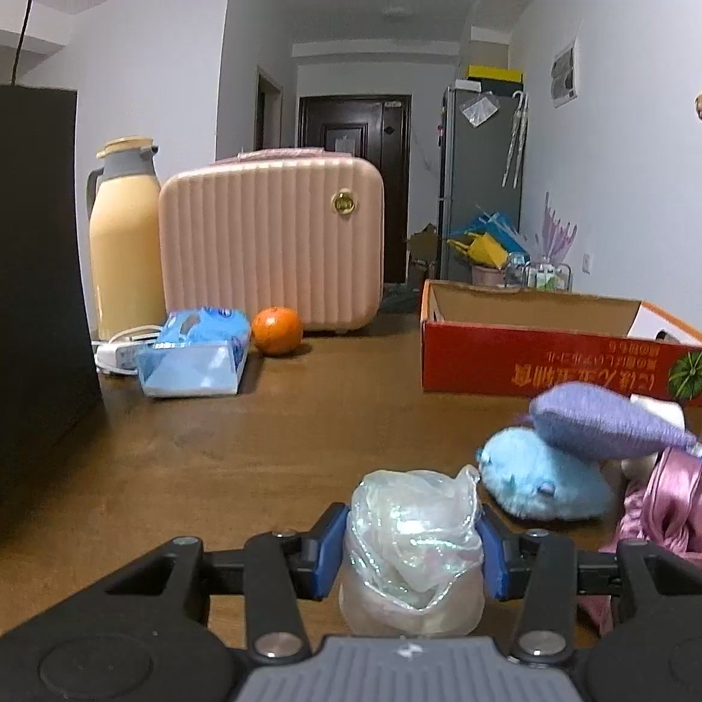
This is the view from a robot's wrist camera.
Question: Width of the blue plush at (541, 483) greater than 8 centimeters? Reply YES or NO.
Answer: NO

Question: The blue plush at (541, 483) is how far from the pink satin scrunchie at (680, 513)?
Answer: around 8.2 centimeters

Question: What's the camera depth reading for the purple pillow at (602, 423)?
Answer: around 21.8 centimeters

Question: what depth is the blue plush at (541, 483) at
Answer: around 24.5 centimeters

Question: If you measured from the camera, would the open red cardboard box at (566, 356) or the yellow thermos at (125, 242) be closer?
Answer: the open red cardboard box

